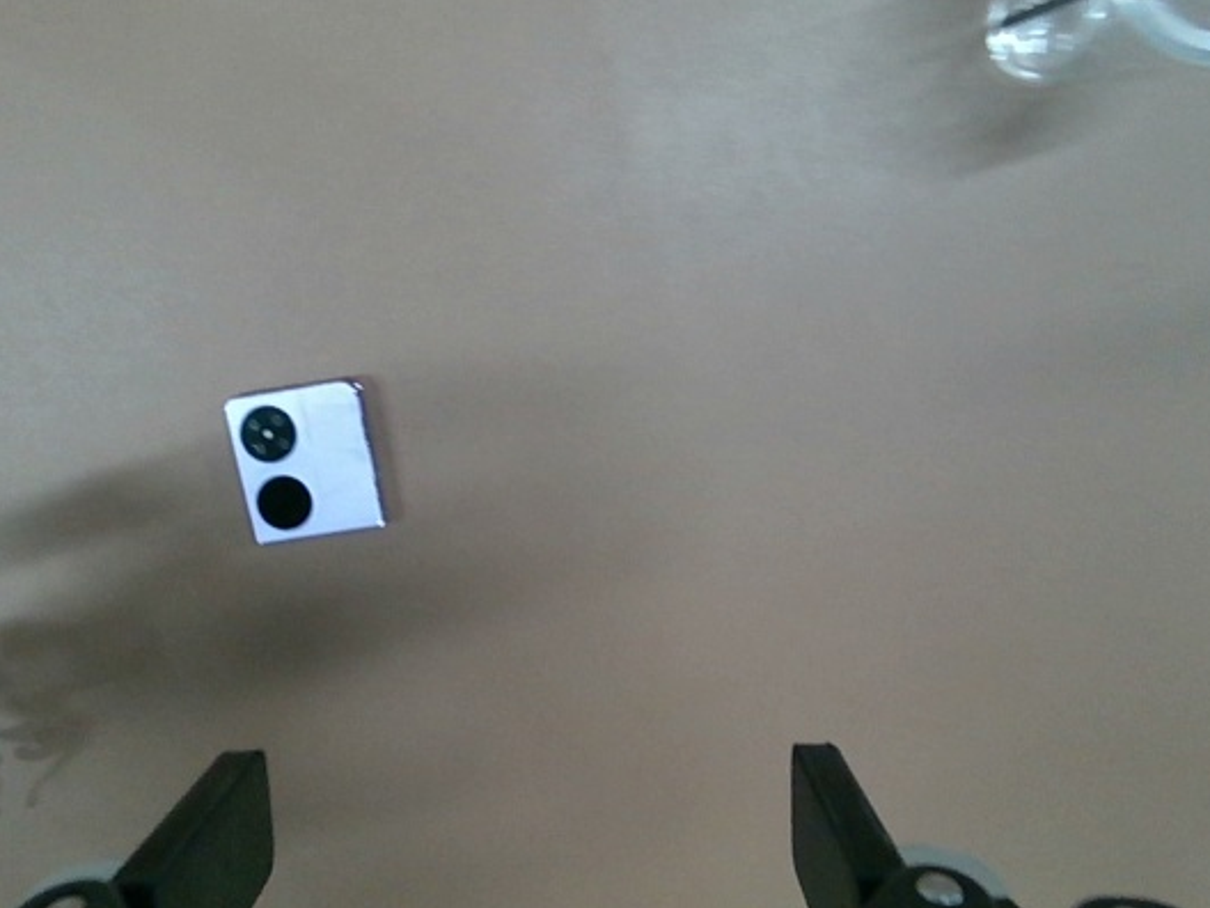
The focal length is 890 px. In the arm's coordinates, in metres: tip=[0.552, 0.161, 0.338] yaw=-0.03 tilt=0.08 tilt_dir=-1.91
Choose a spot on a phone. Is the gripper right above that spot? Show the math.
Phone: pixel (305, 462)
Going straight down, the gripper lands at: (579, 429)
Error right in the picture ≈ -0.149 m
Error up in the picture ≈ -0.013 m
Picture right, in the arm's axes = (cos(yaw), sin(yaw)) = (cos(-0.03), sin(-0.03)) = (1.000, -0.030)
Picture up, in the arm's axes = (-sin(yaw), cos(yaw)) = (0.030, 1.000)
Move = error right × picture right + error up × picture up = -0.149 × (1.000, -0.030) + (-0.013) × (0.030, 1.000) = (-0.149, -0.009) m
Target = tip + move = (0.552, 0.161) + (-0.149, -0.009) = (0.403, 0.152) m
Distance to move = √((-0.149)² + (-0.009)²) = 0.149 m
Lined up (within 0.02 m)? 0.149 ≥ 0.02, so no
